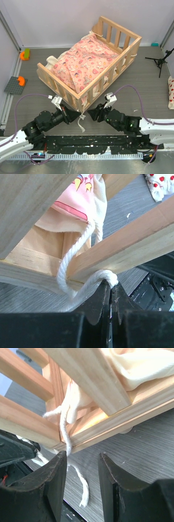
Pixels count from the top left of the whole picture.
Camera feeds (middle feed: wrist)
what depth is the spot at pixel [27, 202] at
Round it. Around 8 centimetres.
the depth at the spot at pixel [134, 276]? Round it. Around 40 centimetres.
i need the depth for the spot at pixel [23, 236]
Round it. Around 11 centimetres.
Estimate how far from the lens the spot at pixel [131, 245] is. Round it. Around 10 centimetres.
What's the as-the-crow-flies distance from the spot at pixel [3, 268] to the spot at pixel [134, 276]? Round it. Around 31 centimetres.
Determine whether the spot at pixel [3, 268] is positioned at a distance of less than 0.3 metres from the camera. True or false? True.
